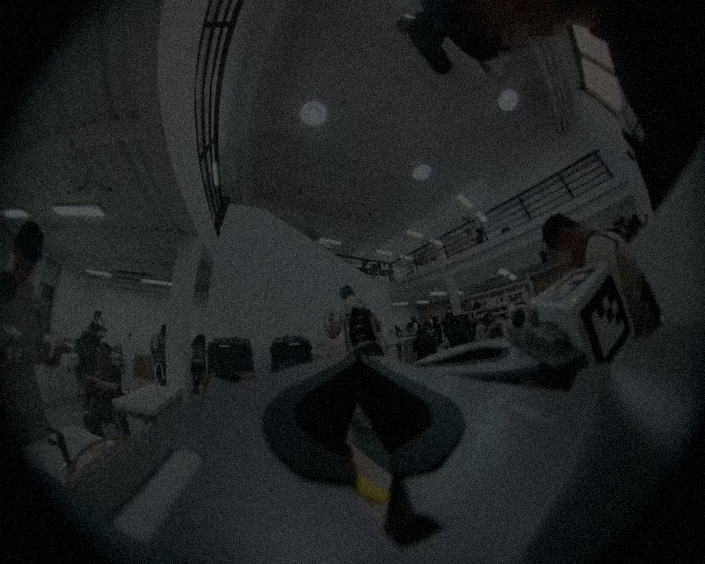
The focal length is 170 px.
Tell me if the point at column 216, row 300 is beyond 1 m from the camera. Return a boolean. true
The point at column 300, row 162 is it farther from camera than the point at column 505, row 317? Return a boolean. true
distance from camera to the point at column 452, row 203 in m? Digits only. 6.18
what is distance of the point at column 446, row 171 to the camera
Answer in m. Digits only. 4.91
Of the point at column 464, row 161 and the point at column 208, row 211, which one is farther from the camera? point at column 464, row 161
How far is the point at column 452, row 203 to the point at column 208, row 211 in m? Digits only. 7.92
